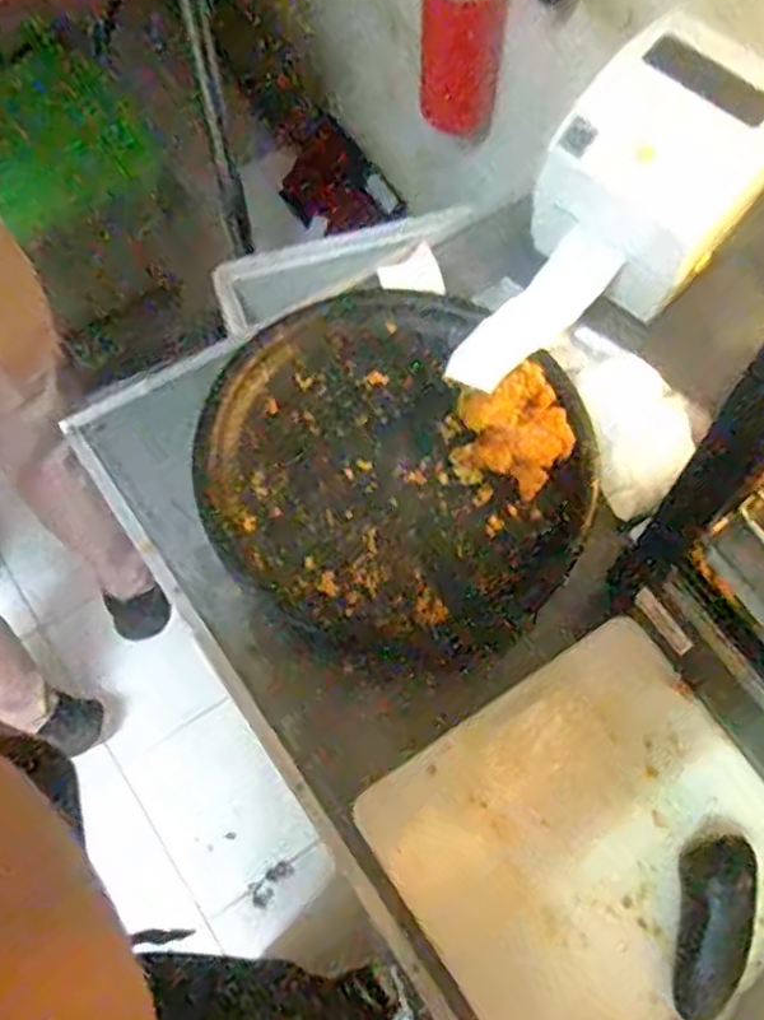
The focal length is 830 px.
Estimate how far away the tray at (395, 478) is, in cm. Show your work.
Edges: (191, 478), (597, 478)
Real span: about 36.2 cm
Span in the image = 597 - 191 = 406 px
Depth = focal length * real span / span in the image = 830 * 36.2 / 406 = 74.0 cm
